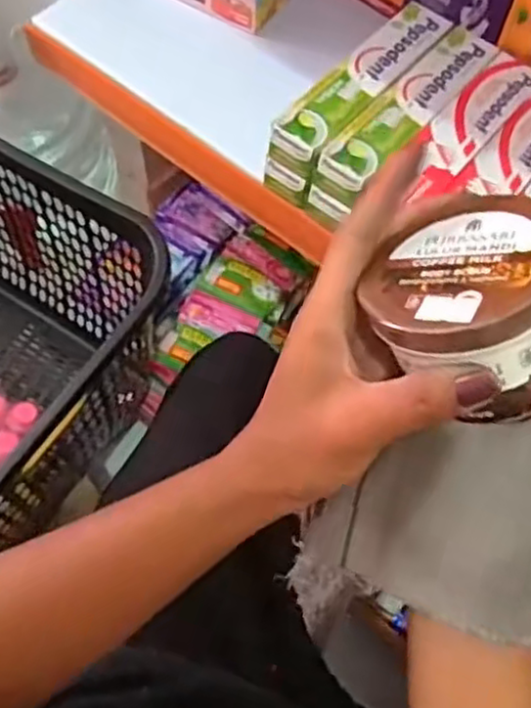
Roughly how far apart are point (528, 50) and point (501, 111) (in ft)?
0.36

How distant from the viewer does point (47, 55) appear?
67.0 cm

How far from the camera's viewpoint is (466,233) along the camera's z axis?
272 millimetres

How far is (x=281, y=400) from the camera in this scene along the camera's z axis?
0.947 ft

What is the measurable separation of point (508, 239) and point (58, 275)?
73.2cm

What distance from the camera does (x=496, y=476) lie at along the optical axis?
0.26 m

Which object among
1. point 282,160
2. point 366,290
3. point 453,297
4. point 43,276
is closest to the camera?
point 453,297

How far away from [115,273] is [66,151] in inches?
10.36

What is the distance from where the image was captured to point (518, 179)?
0.52m

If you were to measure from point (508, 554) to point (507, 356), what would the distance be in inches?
2.96

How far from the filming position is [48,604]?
32.4cm

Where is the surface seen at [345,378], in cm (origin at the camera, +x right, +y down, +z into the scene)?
(3.1, 0.9, 27.2)

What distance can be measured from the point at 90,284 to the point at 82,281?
1.4cm

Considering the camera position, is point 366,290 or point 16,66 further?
point 16,66

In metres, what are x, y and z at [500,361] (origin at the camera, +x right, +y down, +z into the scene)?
(0.084, 0.002, 0.248)

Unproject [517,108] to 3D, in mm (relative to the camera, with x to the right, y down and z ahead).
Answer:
(205, -201, 554)

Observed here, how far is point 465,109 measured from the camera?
0.55 m

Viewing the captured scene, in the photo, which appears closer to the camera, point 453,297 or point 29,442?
point 453,297

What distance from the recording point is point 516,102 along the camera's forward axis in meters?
0.56

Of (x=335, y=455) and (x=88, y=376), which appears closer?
(x=335, y=455)

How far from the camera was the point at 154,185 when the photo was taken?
1204mm

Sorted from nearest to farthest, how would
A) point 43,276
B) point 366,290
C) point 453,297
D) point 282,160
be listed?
point 453,297, point 366,290, point 282,160, point 43,276

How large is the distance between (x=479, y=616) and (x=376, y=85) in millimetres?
432
